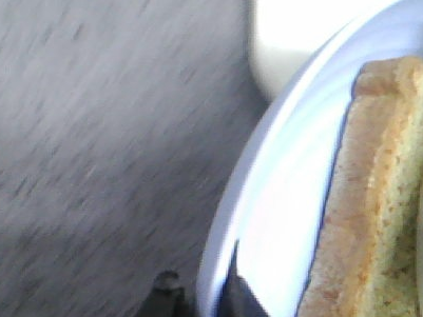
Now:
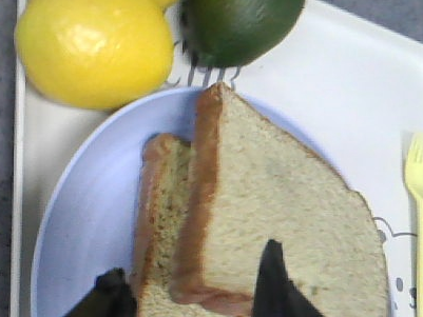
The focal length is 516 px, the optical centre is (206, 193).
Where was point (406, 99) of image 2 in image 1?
out of view
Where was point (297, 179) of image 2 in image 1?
out of view
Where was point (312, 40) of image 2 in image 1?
out of view
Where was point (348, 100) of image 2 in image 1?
out of view
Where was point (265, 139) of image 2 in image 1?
out of view
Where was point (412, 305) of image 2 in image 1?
out of view
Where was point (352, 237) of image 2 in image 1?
out of view
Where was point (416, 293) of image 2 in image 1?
out of view
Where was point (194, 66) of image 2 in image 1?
out of view
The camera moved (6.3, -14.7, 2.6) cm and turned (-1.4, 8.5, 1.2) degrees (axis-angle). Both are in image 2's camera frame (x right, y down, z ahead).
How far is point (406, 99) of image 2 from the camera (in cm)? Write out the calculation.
Match in image 1: out of view, so can't triangulate
Estimated depth ≈ 45.2 cm
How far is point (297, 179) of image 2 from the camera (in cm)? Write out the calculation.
Match in image 1: out of view, so can't triangulate
Estimated depth ≈ 27.1 cm
